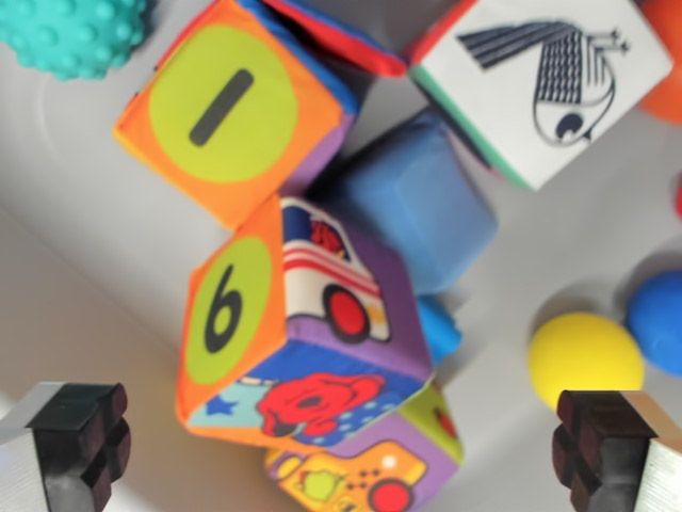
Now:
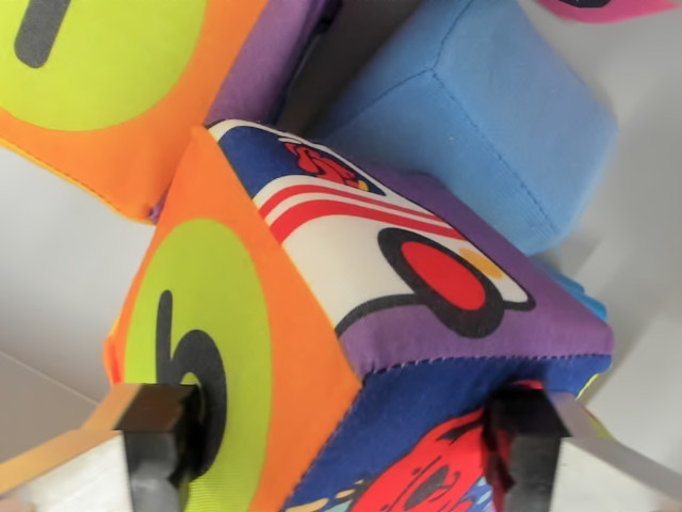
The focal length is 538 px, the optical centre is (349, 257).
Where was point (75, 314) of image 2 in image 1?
[138, 266]
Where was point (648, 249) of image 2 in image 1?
[500, 305]
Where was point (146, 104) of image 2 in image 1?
[248, 176]
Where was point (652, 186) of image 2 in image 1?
[508, 269]
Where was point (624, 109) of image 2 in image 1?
[500, 221]
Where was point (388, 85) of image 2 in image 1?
[368, 187]
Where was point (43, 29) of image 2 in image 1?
[208, 130]
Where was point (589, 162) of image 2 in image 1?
[468, 249]
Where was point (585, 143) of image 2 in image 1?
[468, 238]
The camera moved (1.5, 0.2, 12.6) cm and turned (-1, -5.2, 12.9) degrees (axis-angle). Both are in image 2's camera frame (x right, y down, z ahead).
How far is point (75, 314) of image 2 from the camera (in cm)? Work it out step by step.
In image 1: (138, 266)
Lens distortion: small
Corrected for the turn = (138, 266) rotated by (1, 5.2, -12.9) degrees = (198, 297)
Shift in x = 198 − 75 = 123 px
Pixels from centre = 198 − 349 = -151 px
Depth = (focal length × move right − pixels from centre × move ahead) / shift = (538 × 1.5 − (-151) × 12.6) / 123 = (807 − (-1902.6)) / 123 = 2709.6 / 123 = 22.0 cm
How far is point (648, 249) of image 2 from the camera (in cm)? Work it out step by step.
In image 1: (500, 305)
Lens distortion: small
Corrected for the turn = (500, 305) rotated by (1, 5.2, -12.9) degrees = (560, 255)
Shift in x = 560 − 648 = -88 px
Pixels from centre = 560 − 349 = 211 px
Depth = (focal length × move right − pixels from centre × move ahead) / shift = (538 × 1.5 − 211 × 12.6) / (-88) = (807 − 2658.6) / (-88) = -1851.6 / (-88) = 21.0 cm
